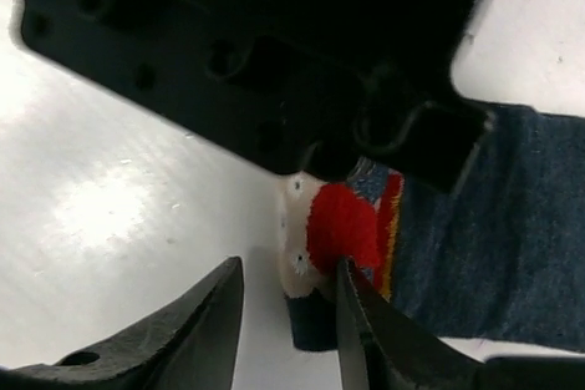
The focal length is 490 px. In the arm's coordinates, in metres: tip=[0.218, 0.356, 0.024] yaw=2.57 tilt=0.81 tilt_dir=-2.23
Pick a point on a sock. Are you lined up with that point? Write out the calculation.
Sock: pixel (559, 248)
Spot straight below the gripper: (286, 269)
Gap right in the picture: about 0.093 m
Gap up in the picture: about 0.005 m
Picture right, in the arm's axes = (cos(yaw), sin(yaw)) = (cos(2.57), sin(2.57)) = (-0.841, 0.541)
Picture up, in the arm's axes = (-sin(yaw), cos(yaw)) = (-0.541, -0.841)
Move = gap right * picture right + gap up * picture up = 0.093 * (-0.841, 0.541) + 0.005 * (-0.541, -0.841) = (-0.081, 0.046) m
New position = tip + move = (0.218, 0.356) + (-0.081, 0.046) = (0.137, 0.402) m
Length of the move = sqrt((-0.081)^2 + 0.046^2) = 0.093 m
Lined up (within 0.02 m)? 0.093 >= 0.02, so no
